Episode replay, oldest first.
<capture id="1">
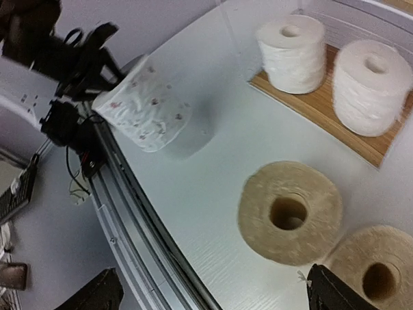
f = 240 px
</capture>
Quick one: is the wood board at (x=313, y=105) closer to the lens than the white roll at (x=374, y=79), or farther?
farther
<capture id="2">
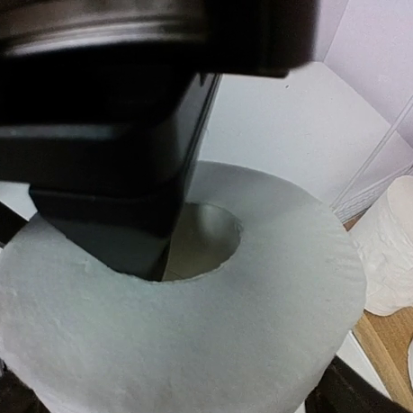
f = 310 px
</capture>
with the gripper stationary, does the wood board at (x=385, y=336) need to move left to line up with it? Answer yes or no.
Yes
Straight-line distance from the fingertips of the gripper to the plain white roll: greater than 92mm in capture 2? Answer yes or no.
No
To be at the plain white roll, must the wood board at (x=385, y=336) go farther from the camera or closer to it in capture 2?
closer
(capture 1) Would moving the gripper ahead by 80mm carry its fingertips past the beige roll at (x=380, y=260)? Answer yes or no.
Yes
